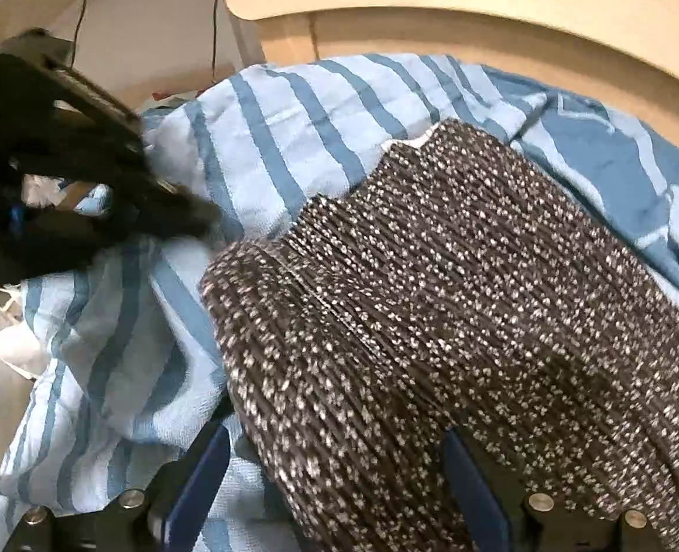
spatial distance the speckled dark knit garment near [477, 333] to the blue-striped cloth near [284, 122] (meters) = 0.190
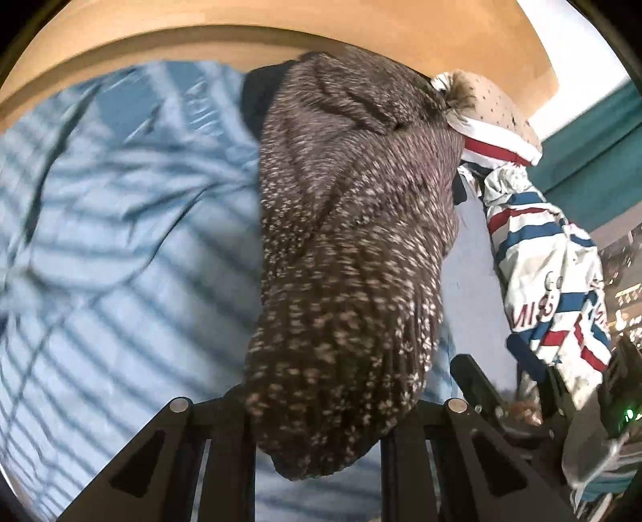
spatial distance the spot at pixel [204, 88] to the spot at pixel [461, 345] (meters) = 0.528
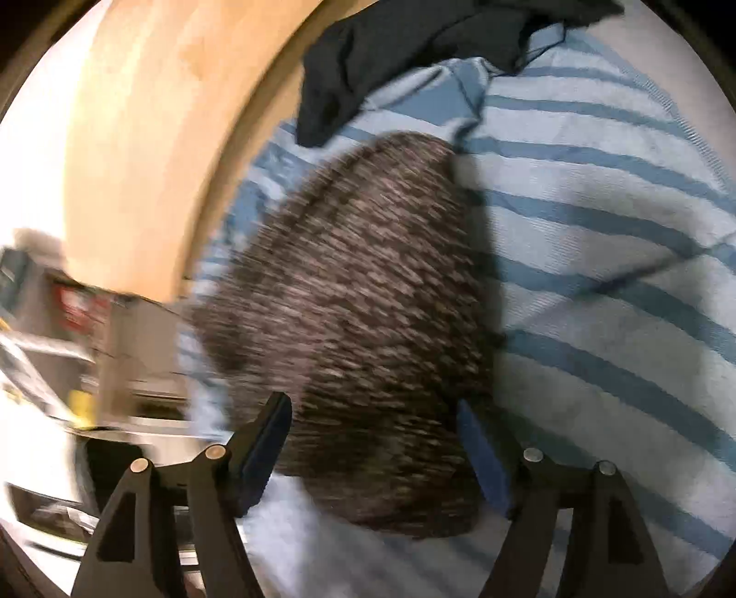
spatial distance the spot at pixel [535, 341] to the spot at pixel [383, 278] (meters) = 0.067
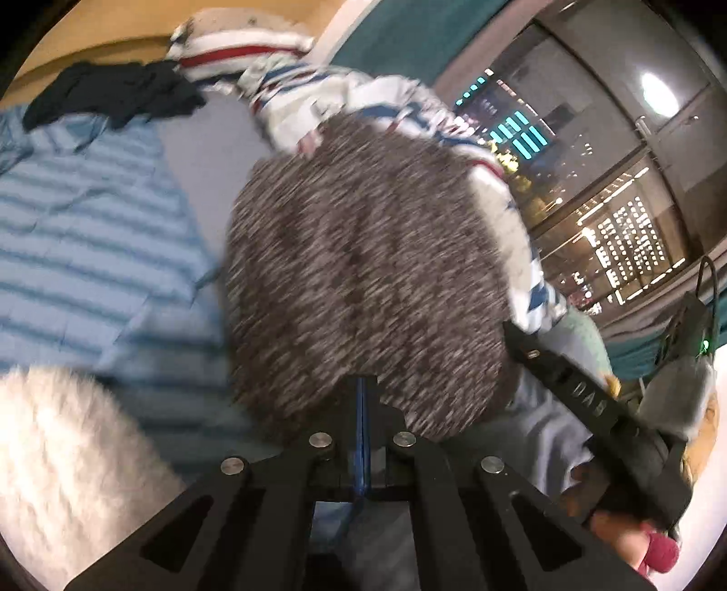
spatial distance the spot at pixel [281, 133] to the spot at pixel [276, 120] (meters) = 0.032
